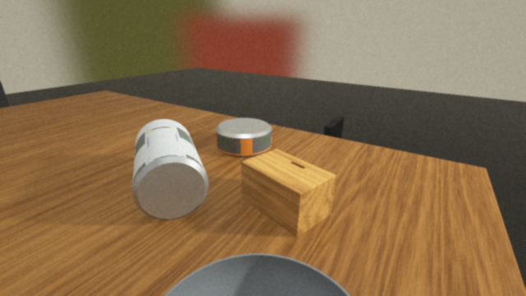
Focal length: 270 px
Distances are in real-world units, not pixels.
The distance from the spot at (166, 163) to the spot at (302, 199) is 119 mm.
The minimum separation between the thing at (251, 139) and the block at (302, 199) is 75 mm.
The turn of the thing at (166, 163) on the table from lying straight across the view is 68°.
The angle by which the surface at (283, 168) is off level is 0°.
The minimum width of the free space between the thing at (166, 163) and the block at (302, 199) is 36 mm.
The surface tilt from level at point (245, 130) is 0°.
